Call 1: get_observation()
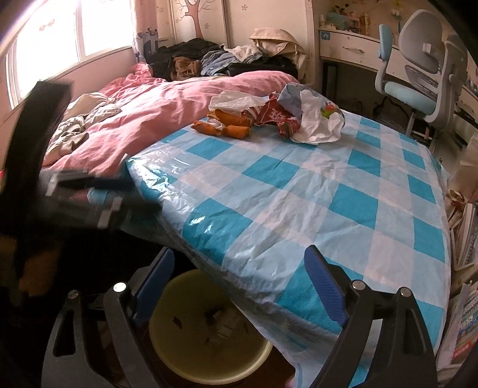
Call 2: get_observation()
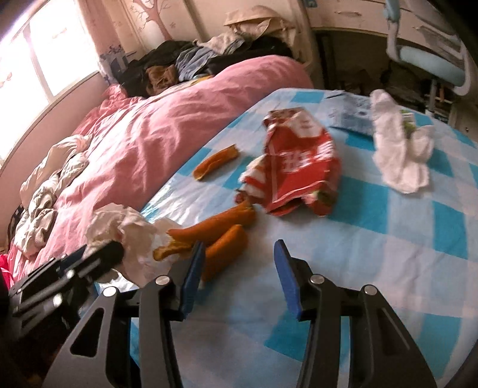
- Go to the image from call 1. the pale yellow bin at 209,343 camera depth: 36.9 centimetres
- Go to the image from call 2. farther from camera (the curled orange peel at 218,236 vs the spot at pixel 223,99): the spot at pixel 223,99
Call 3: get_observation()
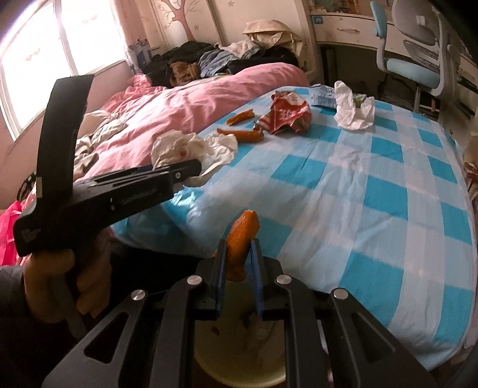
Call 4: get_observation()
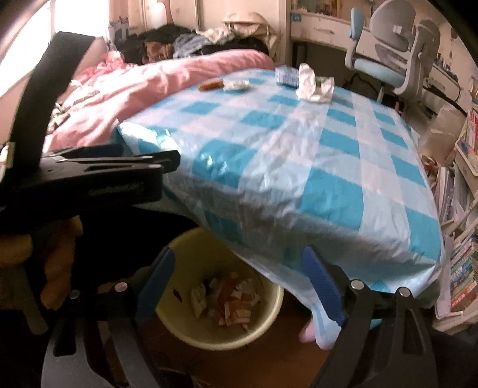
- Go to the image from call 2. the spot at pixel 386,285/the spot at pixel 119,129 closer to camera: the spot at pixel 386,285
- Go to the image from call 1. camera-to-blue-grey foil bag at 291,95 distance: 27.4 centimetres
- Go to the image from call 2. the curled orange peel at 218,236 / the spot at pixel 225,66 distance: 67.7 centimetres
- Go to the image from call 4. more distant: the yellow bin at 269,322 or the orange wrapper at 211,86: the orange wrapper
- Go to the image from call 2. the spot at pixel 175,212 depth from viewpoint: 19.5 centimetres
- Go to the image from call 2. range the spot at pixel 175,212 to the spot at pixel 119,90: 112.9 centimetres
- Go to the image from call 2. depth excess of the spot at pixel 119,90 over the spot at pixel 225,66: 23.7 centimetres
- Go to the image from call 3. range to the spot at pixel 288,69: 55.4 centimetres
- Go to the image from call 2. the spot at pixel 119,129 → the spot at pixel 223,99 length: 36.2 centimetres
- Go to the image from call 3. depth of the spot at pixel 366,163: 19.8 centimetres
